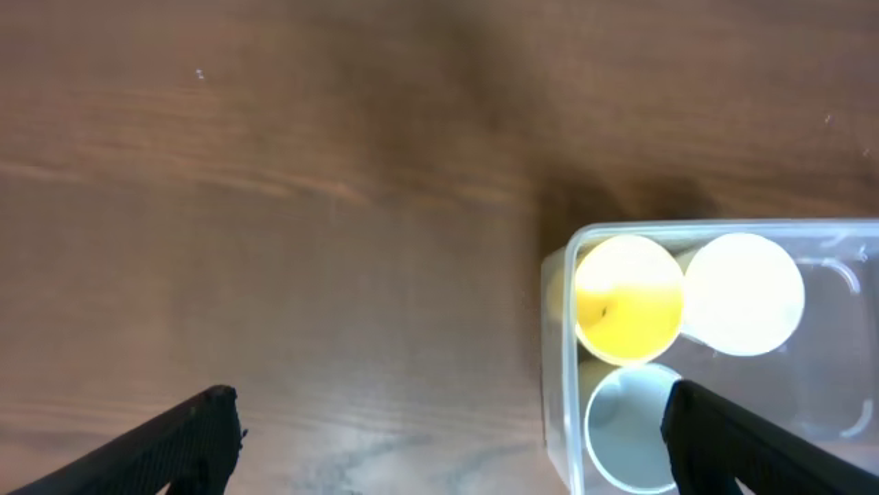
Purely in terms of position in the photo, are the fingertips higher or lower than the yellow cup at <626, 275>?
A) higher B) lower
B)
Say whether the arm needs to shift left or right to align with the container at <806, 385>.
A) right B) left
A)
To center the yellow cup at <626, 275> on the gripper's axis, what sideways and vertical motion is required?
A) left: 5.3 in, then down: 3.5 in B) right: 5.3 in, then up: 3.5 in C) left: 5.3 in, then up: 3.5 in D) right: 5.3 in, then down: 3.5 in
D)
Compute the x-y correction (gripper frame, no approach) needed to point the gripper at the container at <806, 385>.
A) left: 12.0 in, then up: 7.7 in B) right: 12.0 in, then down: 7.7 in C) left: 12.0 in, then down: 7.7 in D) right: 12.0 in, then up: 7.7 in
B)
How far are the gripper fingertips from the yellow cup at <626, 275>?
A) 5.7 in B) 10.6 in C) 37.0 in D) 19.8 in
B)
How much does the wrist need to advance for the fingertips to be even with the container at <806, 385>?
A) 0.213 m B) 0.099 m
A)
